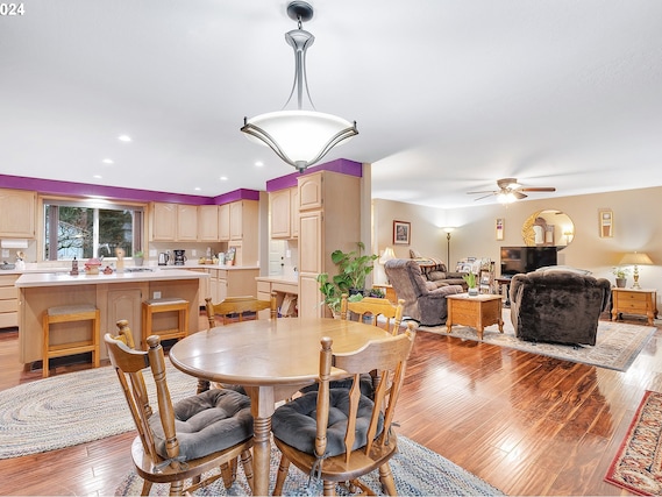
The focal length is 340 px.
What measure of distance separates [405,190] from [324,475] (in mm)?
5866

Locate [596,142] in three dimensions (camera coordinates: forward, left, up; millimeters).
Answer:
(3573, -2879, 1147)

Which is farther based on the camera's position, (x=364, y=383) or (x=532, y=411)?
(x=532, y=411)

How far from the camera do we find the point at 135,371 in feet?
3.93

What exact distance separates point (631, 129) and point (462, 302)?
257 cm

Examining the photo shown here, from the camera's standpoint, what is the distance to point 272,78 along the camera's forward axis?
7.74 feet

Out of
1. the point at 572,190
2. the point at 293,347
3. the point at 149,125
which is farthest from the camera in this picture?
the point at 572,190

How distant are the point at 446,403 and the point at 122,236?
664 cm

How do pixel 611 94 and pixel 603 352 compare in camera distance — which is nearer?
pixel 611 94

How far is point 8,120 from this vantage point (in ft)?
10.3

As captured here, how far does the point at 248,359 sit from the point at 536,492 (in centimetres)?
156

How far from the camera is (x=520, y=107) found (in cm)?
276

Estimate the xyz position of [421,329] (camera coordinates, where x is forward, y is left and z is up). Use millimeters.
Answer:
(4956, -1344, -1198)

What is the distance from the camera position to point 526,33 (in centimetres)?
182

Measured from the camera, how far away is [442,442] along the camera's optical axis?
2.07 metres

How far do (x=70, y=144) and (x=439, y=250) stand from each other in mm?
7722

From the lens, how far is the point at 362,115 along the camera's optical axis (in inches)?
116

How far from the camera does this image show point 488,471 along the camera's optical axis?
1.79 meters

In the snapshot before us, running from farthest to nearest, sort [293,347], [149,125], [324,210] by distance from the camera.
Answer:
[324,210] > [149,125] > [293,347]

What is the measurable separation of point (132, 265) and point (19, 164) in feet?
8.05

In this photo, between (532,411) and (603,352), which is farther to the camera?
(603,352)

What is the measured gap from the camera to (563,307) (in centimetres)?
398

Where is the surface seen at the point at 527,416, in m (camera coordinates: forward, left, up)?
(2.38, -1.41, -1.20)
